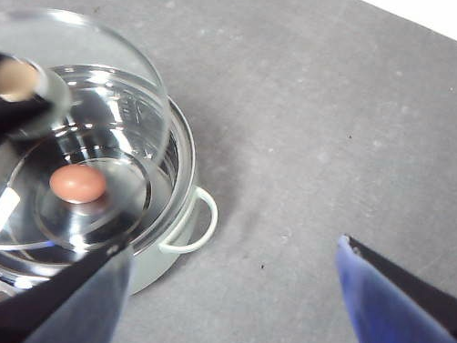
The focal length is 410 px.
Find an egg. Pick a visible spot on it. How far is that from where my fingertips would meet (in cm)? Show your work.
Where the fingertips would meet: at (236, 244), depth ≈ 13.4 cm
Egg: at (76, 184), depth ≈ 43.8 cm
Forward = object depth - fingertip depth = 43.8 - 13.4 = 30.4 cm
Right of the fingertips ≈ -17.0 cm
Down from the fingertips ≈ -0.6 cm
Straight-line distance = √(forward² + right² + down²) = √(30.4² + (-17.0)² + (-0.6)²) = 34.8 cm
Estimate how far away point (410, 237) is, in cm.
53.7
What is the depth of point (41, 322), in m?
0.08
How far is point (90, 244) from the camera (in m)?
0.46
